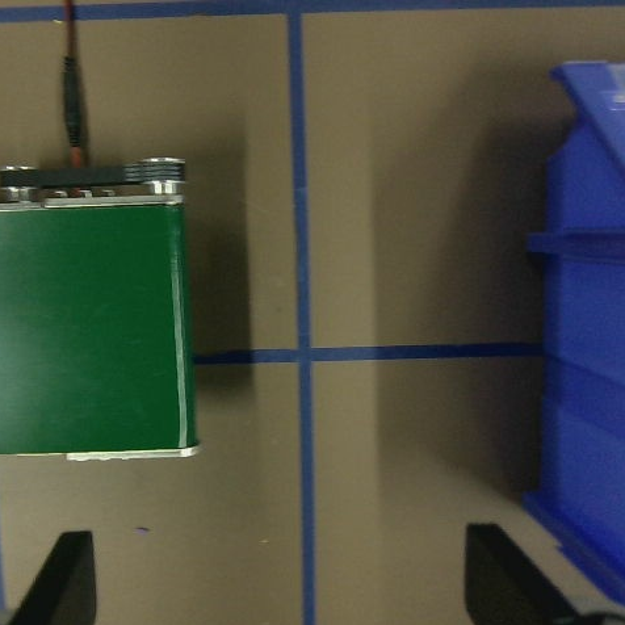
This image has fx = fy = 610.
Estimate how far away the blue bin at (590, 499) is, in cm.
36.7
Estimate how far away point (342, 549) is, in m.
0.462
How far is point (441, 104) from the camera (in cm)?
41.5
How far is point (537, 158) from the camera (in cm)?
42.1
